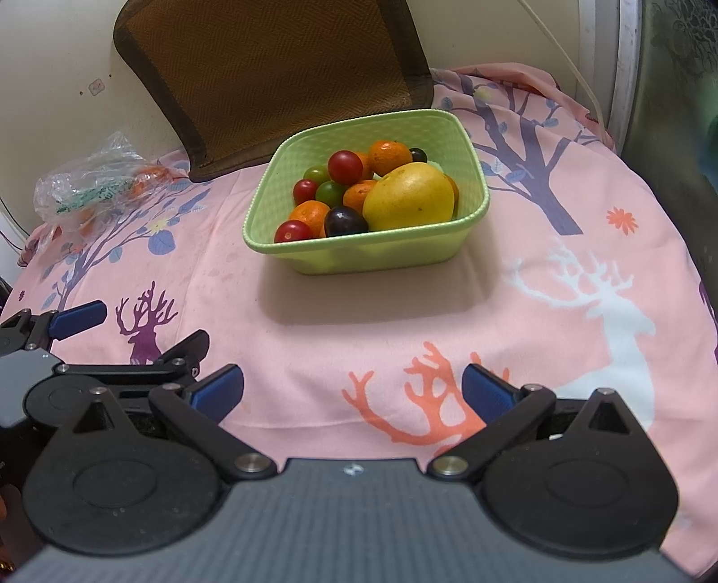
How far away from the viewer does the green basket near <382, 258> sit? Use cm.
Close to 22.5 centimetres.
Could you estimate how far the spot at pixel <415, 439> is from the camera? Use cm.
16.9 centimetres from the camera.
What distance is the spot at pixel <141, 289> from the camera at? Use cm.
The depth is 31.4 centimetres.
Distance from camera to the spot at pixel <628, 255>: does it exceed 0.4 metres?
no
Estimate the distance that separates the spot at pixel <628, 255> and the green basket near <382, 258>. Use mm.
Best guess: 198 millimetres.
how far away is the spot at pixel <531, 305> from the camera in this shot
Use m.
It's roughly 0.197 metres from the lens.
